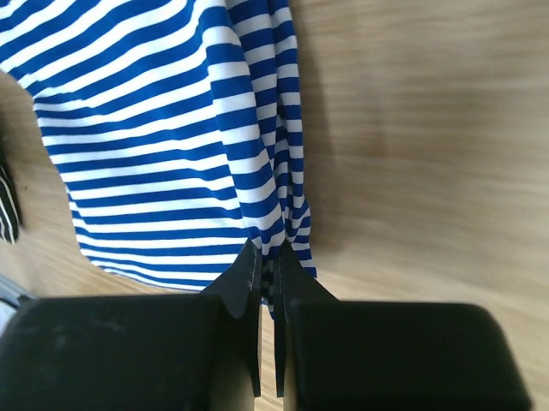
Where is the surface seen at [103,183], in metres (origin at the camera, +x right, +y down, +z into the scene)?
(-0.106, -0.013, 0.206)

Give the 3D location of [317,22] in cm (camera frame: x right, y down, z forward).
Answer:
(1.5, -6.6, 12.0)

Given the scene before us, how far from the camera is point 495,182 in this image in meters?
0.112

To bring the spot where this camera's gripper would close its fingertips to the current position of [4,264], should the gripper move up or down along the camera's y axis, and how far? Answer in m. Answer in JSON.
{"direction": "down", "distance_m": 0.080}

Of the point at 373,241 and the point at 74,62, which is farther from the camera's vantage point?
the point at 74,62

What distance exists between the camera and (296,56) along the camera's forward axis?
12.6cm

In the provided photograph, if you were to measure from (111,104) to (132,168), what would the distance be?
37mm

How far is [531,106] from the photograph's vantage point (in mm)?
98

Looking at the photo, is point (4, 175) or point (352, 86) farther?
point (4, 175)

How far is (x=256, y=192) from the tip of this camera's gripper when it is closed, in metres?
0.034

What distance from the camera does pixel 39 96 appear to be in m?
0.222

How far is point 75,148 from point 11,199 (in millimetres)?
239

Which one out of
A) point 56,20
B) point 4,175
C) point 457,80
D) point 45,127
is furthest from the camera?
point 4,175

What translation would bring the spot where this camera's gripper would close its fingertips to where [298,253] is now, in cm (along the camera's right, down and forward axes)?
(1.3, 0.5, 0.6)

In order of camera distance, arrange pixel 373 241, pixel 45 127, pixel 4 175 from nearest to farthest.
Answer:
pixel 373 241
pixel 45 127
pixel 4 175

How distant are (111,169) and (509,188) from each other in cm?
20.0

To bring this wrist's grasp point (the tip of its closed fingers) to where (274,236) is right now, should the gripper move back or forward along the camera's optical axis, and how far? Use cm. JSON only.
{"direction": "back", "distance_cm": 2.1}

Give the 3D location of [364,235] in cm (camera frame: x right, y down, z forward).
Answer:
(4.0, 1.3, 14.9)

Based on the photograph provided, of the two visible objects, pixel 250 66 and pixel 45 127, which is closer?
pixel 250 66

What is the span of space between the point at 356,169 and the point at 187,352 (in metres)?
0.112

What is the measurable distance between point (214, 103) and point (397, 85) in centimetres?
6.5

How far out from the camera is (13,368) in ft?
0.099

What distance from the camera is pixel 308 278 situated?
0.095 metres

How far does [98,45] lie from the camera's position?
175mm

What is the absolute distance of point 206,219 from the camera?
0.180 meters

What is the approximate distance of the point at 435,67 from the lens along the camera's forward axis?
10.7 centimetres

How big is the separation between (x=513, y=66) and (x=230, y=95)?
0.088 metres
